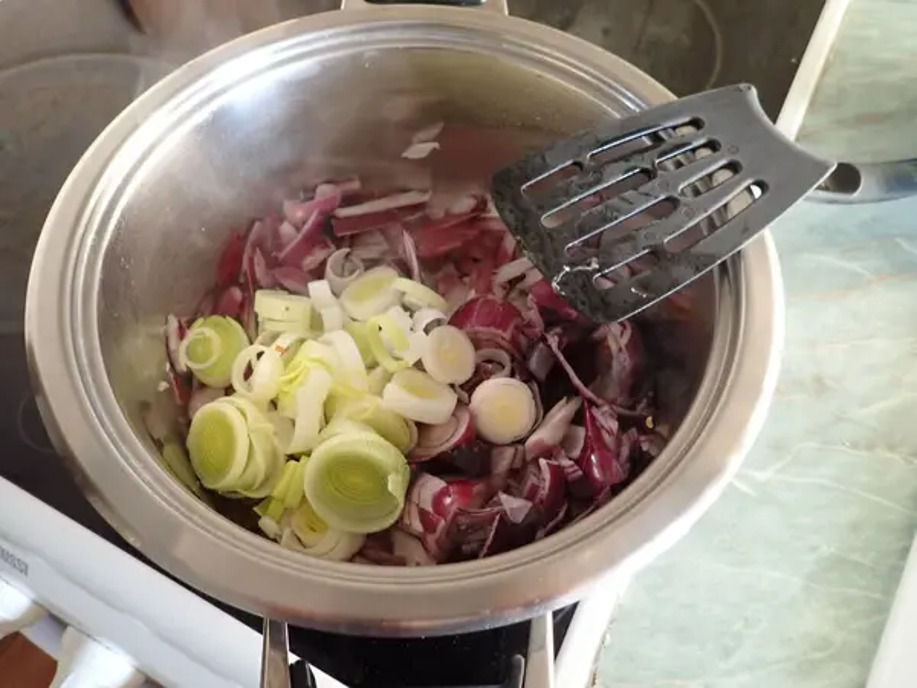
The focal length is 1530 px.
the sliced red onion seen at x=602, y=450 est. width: 0.7 in.
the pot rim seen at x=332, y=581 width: 8.7 in.
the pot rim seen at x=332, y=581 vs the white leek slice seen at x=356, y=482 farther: The white leek slice.
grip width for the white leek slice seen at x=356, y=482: 1.3 in.
